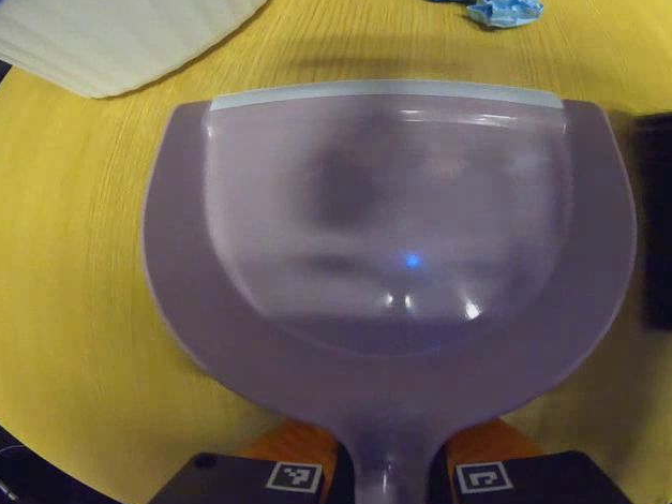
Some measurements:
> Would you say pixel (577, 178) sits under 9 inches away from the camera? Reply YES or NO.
YES
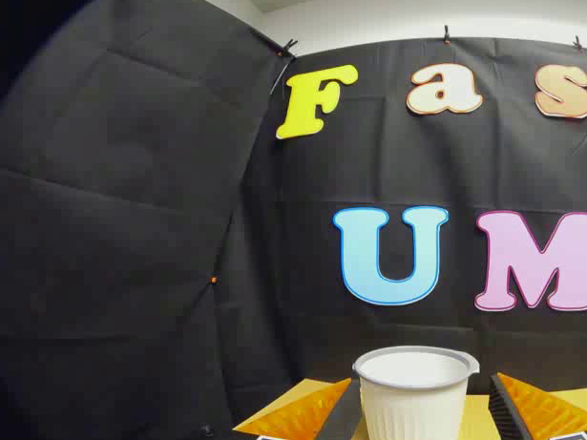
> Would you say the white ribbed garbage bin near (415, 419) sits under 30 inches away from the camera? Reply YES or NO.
YES
